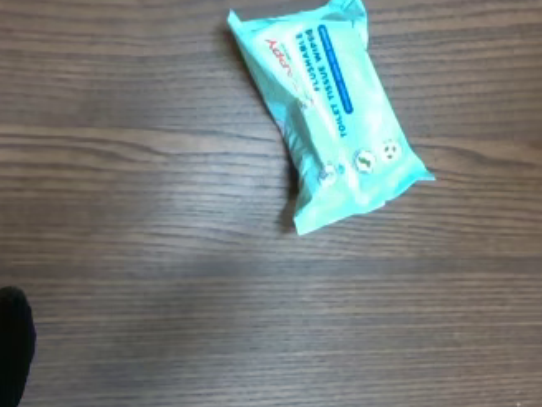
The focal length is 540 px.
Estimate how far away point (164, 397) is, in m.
0.28
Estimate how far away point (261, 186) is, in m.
0.30
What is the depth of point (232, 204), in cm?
29.7
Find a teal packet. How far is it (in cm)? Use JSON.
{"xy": [304, 50], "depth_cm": 28.5}
